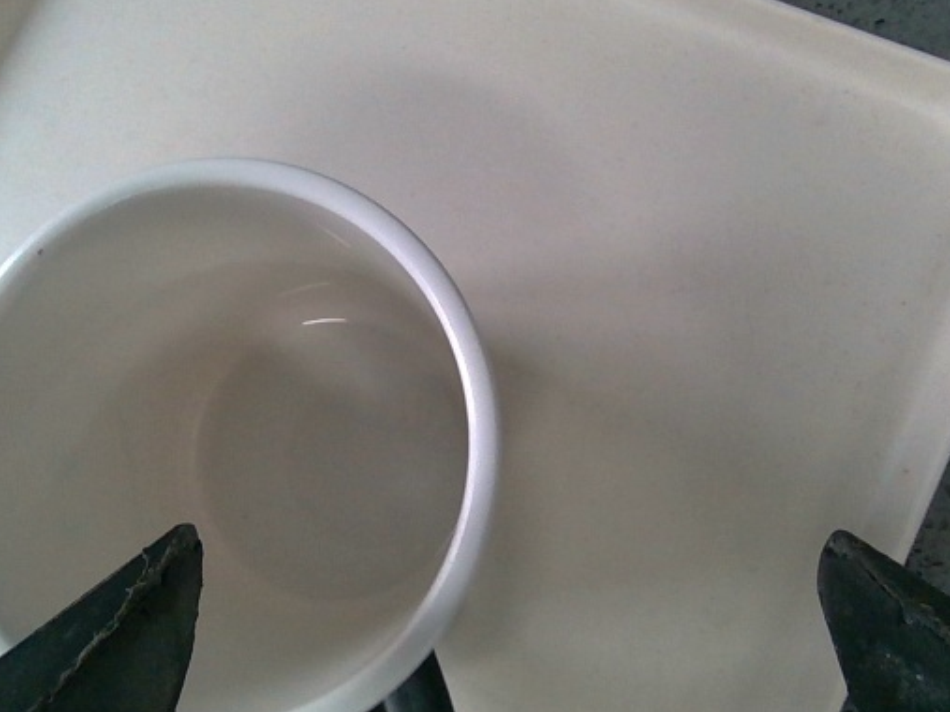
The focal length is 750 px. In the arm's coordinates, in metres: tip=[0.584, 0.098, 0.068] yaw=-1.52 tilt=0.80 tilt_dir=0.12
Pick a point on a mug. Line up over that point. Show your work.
Mug: at (227, 347)
Going straight down, the gripper lands at: (503, 569)
Gap right in the picture ≈ -0.074 m
Gap up in the picture ≈ 0.057 m
Picture right, in the arm's axes = (cos(yaw), sin(yaw)) = (cos(-1.52), sin(-1.52)) = (0.051, -0.999)
Picture up, in the arm's axes = (-sin(yaw), cos(yaw)) = (0.999, 0.051)
Move = gap right × picture right + gap up × picture up = -0.074 × (0.051, -0.999) + 0.057 × (0.999, 0.051) = (0.053, 0.077) m
New position = tip + move = (0.584, 0.098) + (0.053, 0.077) = (0.637, 0.175) m
Distance to move = √(0.053² + 0.077²) = 0.093 m
Lined up before the move (within 0.02 m)? 0.093 ≥ 0.02, so no
